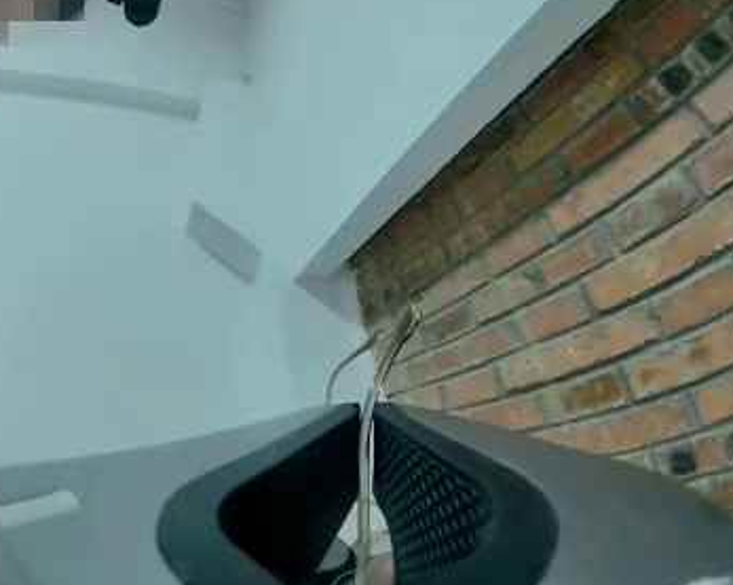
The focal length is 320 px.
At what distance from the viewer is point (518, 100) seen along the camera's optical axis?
1.387 ft

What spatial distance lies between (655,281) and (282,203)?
2.427ft

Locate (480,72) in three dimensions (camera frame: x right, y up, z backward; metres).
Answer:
(0.142, 0.269, -0.325)

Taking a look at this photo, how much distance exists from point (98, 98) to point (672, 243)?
1.352m

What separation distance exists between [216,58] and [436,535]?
1414 mm

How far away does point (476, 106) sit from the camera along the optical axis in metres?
0.382

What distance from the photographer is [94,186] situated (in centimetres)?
63.0

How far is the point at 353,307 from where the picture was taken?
78.3cm

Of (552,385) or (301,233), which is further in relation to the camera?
(301,233)

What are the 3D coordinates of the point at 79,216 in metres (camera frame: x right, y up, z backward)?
(-0.680, 0.159, -0.593)

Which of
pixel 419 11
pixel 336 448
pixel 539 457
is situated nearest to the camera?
pixel 539 457

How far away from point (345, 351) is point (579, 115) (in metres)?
0.646

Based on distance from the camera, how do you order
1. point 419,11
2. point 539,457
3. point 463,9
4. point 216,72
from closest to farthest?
point 539,457 → point 463,9 → point 419,11 → point 216,72

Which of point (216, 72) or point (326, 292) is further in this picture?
point (216, 72)

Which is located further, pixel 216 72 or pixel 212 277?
pixel 216 72

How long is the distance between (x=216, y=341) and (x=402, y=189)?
489mm

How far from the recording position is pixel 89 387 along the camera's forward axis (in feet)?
1.671

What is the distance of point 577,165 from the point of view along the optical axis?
1.205 feet

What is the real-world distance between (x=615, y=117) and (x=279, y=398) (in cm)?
75.8

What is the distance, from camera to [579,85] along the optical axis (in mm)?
344

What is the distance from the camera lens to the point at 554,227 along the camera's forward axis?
0.403m

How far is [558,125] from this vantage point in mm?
380

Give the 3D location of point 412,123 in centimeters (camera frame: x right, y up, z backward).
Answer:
(6.6, 23.8, -40.9)
